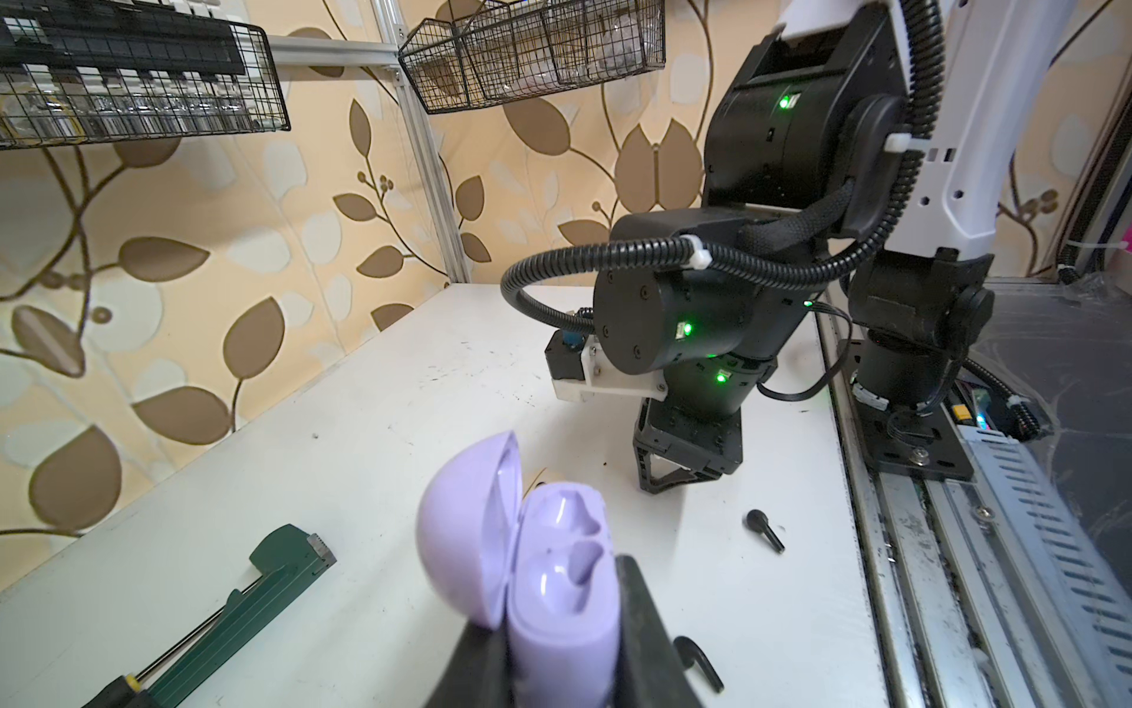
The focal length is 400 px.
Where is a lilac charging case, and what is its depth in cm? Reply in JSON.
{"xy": [513, 559], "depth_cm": 7.7}
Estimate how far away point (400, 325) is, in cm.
72.7
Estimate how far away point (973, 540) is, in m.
0.269
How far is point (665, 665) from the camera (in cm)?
6.4
